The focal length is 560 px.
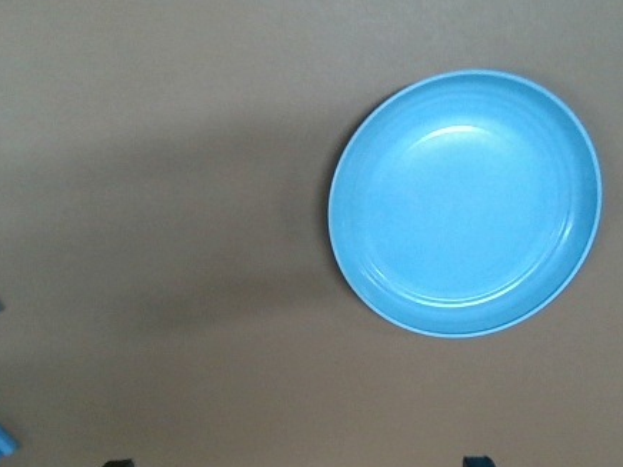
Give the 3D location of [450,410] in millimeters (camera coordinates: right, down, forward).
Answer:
(121, 154, 467)

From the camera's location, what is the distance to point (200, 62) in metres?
0.40

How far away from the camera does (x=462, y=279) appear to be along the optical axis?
0.43 metres

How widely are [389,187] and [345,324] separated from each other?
11.8cm

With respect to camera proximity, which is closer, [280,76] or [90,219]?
[280,76]

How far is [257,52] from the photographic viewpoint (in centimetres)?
39.5

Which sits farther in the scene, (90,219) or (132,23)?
(90,219)

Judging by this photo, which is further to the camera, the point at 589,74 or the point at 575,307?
the point at 575,307

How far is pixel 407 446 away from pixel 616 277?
0.744 feet

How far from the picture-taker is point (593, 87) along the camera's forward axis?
0.40 m

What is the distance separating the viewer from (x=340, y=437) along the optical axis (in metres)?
0.48

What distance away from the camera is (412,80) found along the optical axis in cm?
39.7

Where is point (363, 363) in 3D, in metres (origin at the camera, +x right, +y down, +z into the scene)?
(0.044, 0.109, 0.457)

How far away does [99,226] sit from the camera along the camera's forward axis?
0.43m

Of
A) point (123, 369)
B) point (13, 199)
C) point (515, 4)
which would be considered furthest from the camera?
point (123, 369)

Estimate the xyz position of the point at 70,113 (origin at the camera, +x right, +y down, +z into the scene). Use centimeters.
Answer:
(-17.2, -8.6, 40.8)

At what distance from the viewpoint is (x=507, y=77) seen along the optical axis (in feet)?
1.21

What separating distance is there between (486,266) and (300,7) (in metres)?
0.23

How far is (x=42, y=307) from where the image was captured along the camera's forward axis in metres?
0.45

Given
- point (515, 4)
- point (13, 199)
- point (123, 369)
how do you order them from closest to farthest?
point (515, 4), point (13, 199), point (123, 369)

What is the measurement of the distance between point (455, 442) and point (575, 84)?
1.016 ft

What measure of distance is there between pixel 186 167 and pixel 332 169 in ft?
0.35

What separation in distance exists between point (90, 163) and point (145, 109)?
0.192ft
